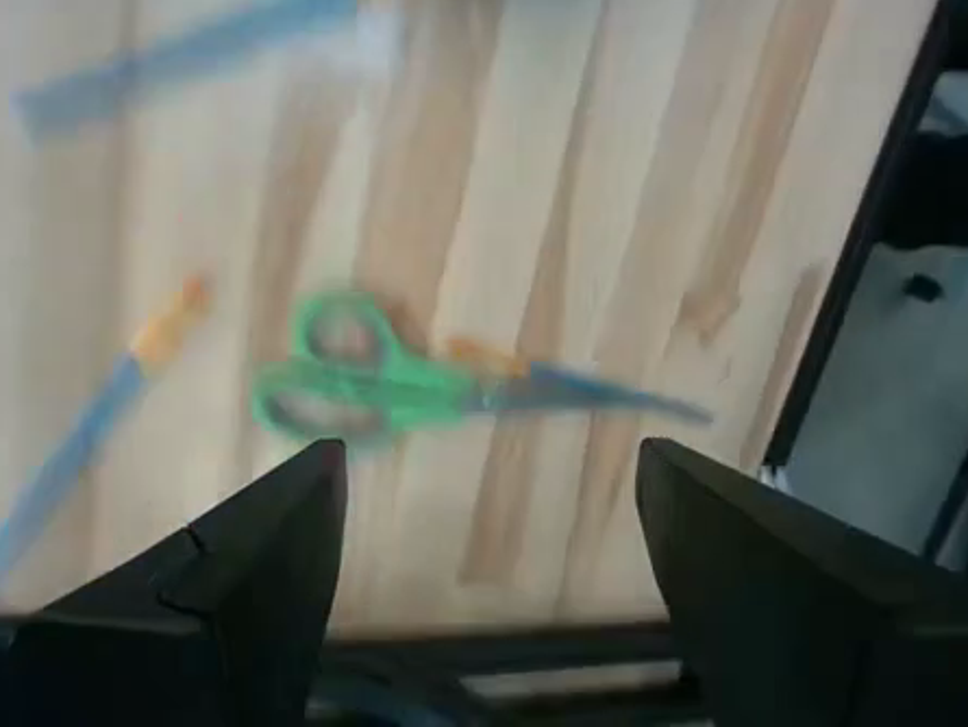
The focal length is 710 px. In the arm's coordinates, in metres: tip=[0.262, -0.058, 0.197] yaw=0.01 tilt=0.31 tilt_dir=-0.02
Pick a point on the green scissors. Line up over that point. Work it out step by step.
Green scissors: pixel (355, 390)
Going straight down, the gripper lands at: (304, 221)
Offset right in the picture ≈ 0.017 m
Offset up in the picture ≈ -0.079 m
Picture right, in the arm's axes = (cos(yaw), sin(yaw)) = (cos(0.01), sin(0.01)) = (1.000, 0.010)
Picture up, in the arm's axes = (-sin(yaw), cos(yaw)) = (-0.010, 1.000)
Move = offset right × picture right + offset up × picture up = 0.017 × (1.000, 0.010) + (-0.079) × (-0.010, 1.000) = (0.018, -0.079) m
New position = tip + move = (0.262, -0.058) + (0.018, -0.079) = (0.280, -0.137) m
Distance to move = √(0.018² + (-0.079)²) = 0.081 m
Lined up before moving (within 0.02 m)? 0.081 ≥ 0.02, so no
